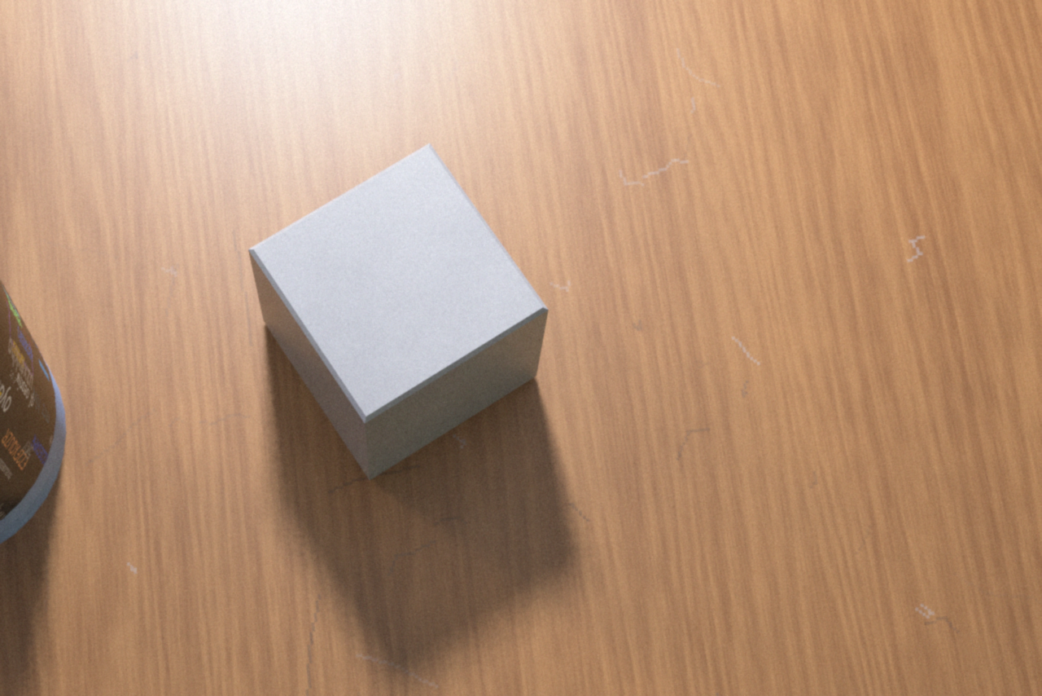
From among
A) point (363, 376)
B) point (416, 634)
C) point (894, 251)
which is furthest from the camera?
point (894, 251)

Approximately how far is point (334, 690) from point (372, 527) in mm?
41

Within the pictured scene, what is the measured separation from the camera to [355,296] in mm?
454

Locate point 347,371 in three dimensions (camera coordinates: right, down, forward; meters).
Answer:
(-0.040, 0.005, 0.448)

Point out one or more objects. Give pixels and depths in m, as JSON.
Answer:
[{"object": "block", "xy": [400, 310], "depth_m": 0.453}]

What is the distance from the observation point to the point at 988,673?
48.4 cm

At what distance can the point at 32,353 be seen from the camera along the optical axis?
45.2 centimetres

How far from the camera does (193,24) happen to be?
0.531 meters

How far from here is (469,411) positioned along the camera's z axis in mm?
492

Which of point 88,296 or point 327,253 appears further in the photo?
point 88,296

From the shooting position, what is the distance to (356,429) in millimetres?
462

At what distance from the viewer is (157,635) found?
1.563ft

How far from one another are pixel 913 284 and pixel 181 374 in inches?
7.54

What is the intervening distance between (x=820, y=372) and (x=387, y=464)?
11.4 centimetres

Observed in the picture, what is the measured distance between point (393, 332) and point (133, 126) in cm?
11.5

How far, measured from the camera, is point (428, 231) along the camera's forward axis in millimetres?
460

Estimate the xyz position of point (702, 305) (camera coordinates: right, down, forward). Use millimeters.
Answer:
(47, -11, 512)

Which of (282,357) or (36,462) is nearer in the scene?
(36,462)
